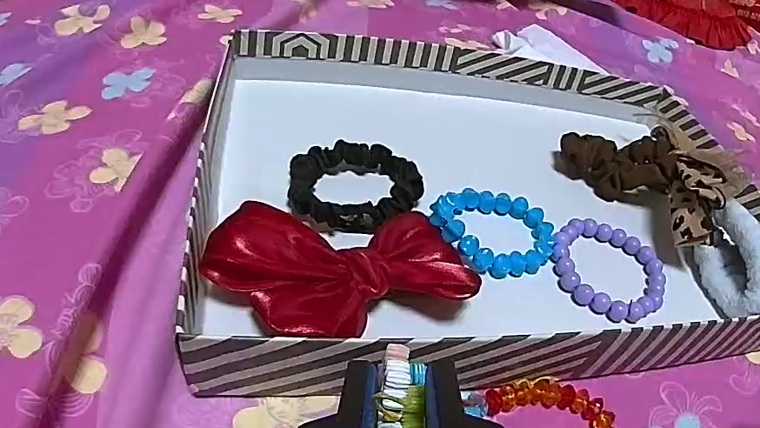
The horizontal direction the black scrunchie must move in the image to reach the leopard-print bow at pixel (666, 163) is right.
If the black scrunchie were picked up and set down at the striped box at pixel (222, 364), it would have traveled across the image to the left.
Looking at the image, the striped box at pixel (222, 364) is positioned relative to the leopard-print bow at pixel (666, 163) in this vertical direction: down.
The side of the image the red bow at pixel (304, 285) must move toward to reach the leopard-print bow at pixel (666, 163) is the right.
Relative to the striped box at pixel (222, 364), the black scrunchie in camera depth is farther.
